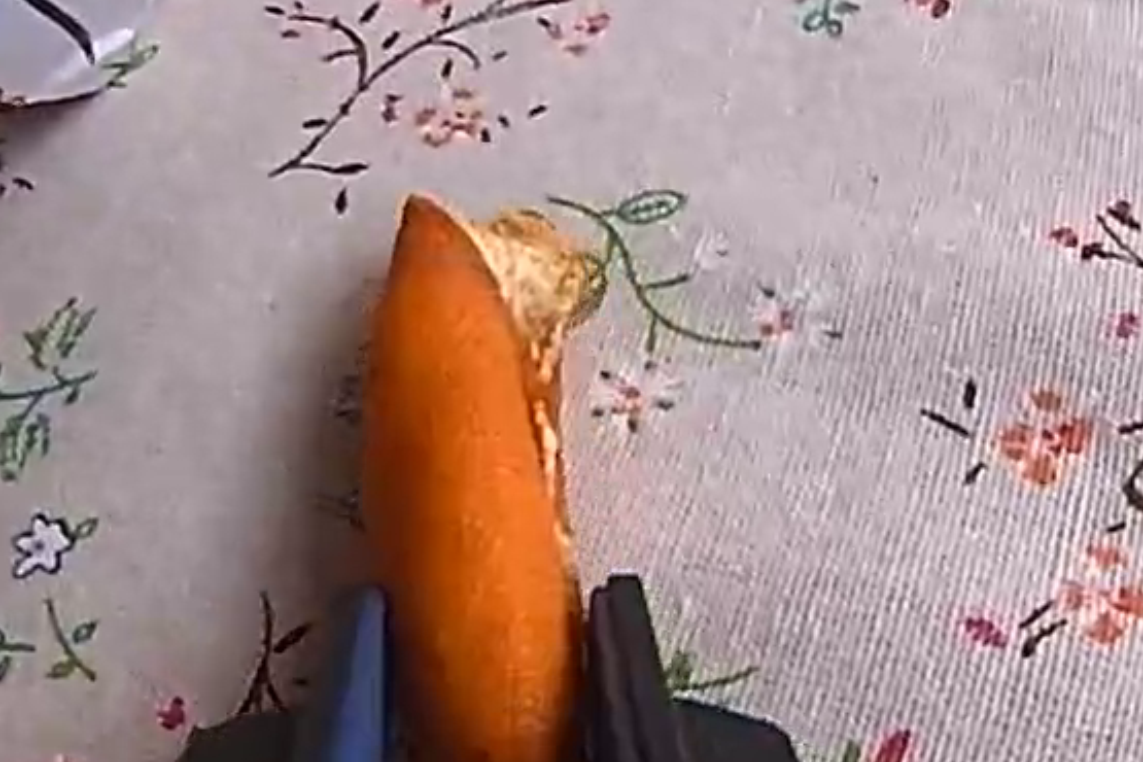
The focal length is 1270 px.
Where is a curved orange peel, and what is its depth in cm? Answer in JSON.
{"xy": [470, 419], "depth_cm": 12.1}
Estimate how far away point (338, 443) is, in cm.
14.9
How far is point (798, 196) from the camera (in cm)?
14.8
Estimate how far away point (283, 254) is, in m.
0.166
